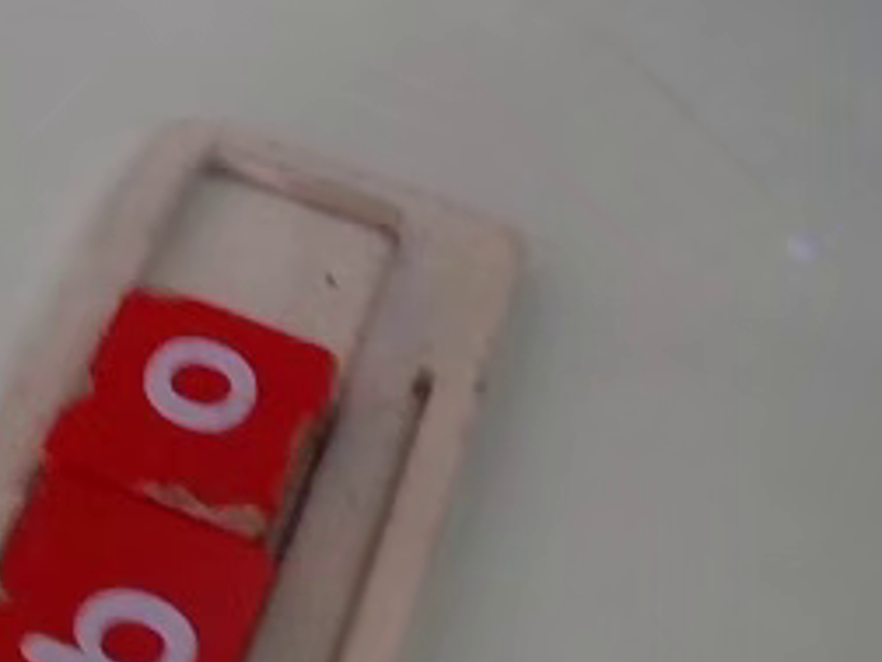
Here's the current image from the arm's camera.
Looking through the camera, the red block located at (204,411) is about 7 inches away.
